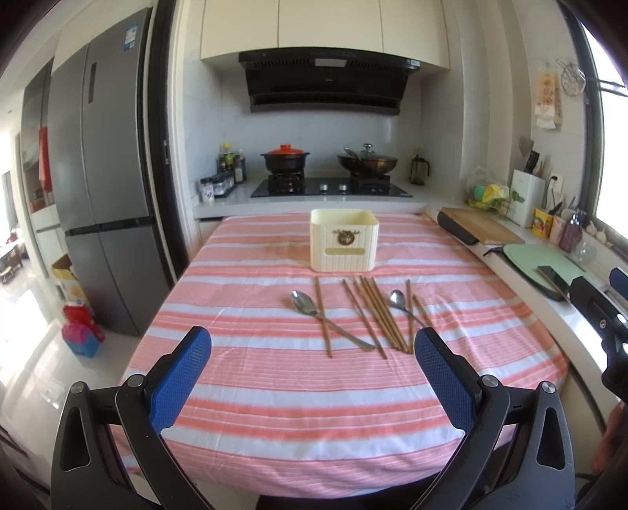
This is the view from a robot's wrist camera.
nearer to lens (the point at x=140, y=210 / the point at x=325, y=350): point at x=325, y=350
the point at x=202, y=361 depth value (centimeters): 9.7
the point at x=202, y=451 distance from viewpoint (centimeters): 21.4
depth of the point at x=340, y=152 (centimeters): 141.6
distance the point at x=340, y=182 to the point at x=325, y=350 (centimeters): 110.0
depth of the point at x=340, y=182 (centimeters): 130.8
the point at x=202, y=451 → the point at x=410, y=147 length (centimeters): 173.1
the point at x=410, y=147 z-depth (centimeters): 139.2
